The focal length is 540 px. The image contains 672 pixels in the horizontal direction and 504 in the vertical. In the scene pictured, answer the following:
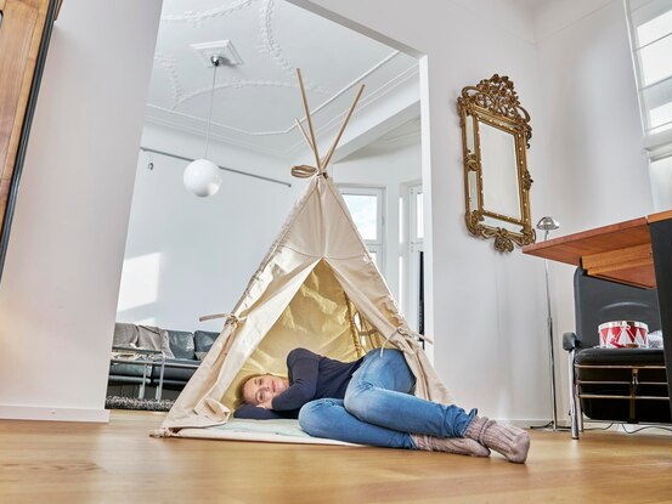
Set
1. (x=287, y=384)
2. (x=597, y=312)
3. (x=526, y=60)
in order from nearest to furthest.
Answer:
(x=287, y=384) < (x=597, y=312) < (x=526, y=60)

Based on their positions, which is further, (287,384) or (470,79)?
(470,79)

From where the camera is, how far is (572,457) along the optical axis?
1.51 m

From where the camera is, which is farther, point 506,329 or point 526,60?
point 526,60

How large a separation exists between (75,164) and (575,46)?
3455 mm

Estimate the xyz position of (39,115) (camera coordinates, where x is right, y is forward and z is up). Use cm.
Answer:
(-124, 225, 57)

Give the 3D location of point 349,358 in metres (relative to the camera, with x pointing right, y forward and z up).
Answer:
(0.06, 2.57, -0.51)

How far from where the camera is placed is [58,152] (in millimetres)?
2261

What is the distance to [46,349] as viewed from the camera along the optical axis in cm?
209

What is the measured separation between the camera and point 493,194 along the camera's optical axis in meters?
3.52

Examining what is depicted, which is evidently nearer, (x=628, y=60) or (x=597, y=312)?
(x=597, y=312)

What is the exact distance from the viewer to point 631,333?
231 cm

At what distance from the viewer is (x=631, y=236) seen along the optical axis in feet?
5.28

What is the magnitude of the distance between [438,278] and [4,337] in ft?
7.05

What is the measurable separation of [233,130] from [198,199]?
2.83 ft

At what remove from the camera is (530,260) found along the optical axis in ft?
11.8

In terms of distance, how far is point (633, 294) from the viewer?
9.02 ft

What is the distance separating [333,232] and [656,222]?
1.32 metres

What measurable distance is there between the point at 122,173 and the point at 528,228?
101 inches

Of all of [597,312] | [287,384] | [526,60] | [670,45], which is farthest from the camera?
[526,60]

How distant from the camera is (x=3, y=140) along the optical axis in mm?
1769

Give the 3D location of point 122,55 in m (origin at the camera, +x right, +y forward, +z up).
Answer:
(-0.98, 2.47, 0.91)

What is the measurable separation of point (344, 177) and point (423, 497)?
5.54m
